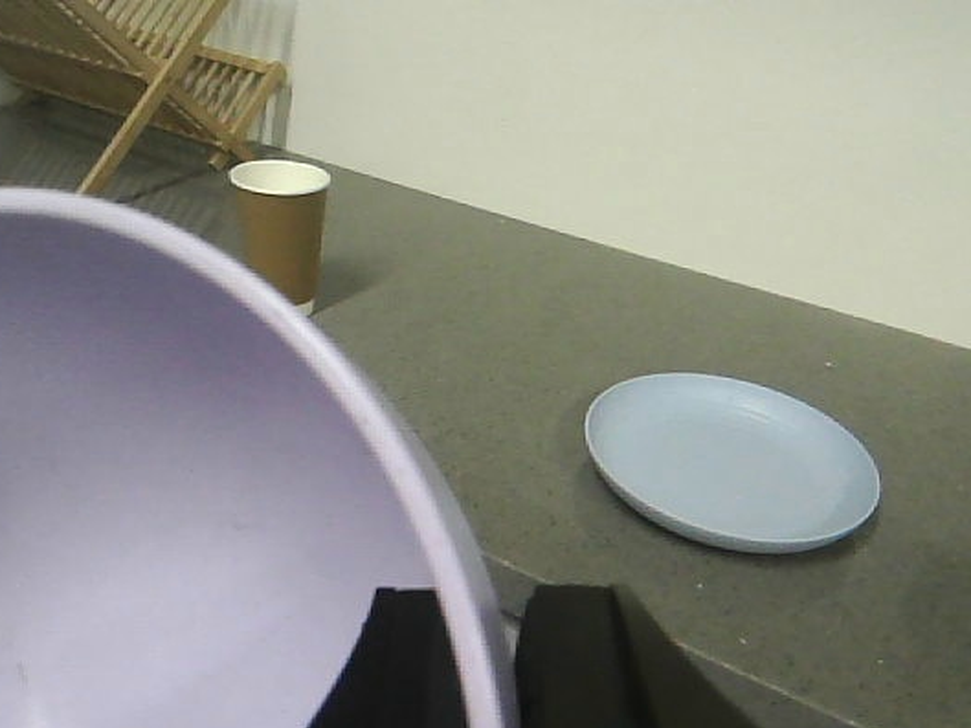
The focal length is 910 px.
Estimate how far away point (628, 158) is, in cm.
107.5
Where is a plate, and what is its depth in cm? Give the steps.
Pixel: (724, 459)
Endpoints: (585, 424), (876, 503)
Size in the image = √((876 - 585)² + (503 - 424)²) = 302 px
True size ≈ 21.9 cm
Distance = focal length · true size / size in the image = 910 · 21.9 / 302 = 66.0 cm
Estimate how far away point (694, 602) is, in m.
0.59
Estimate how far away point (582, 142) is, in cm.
109.5
